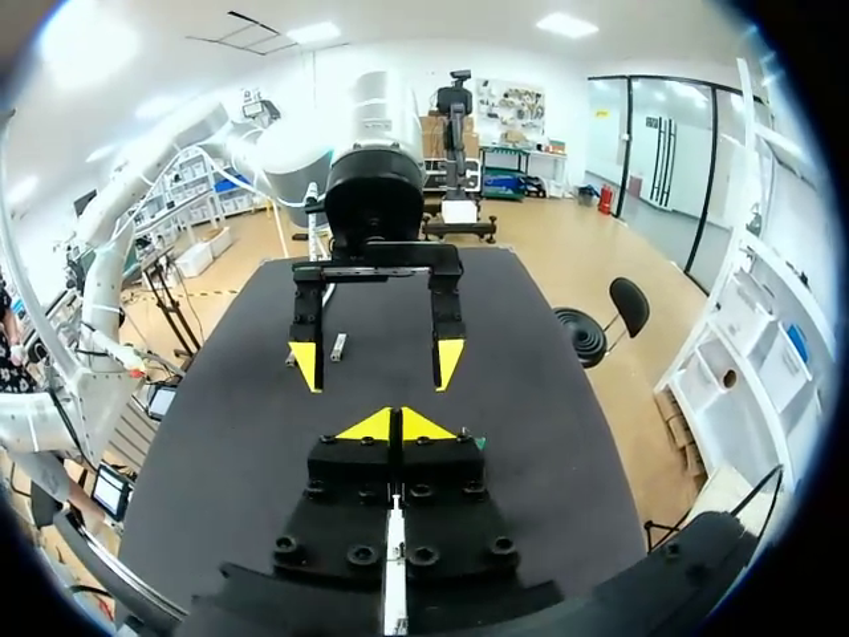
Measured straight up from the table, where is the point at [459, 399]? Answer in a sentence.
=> It's 0.0 cm up.
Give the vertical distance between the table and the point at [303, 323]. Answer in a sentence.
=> Its height is 18.7 cm.
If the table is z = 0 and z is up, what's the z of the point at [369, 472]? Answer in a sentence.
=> It's 23.3 cm up.
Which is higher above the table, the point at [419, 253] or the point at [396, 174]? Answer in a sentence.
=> It's the point at [396, 174].
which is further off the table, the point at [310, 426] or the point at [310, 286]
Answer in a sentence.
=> It's the point at [310, 286].
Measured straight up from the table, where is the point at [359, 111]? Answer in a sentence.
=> It's 33.2 cm up.
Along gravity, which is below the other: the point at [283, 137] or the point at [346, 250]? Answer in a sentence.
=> It's the point at [346, 250].
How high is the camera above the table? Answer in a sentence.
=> The camera is at 31.3 cm.
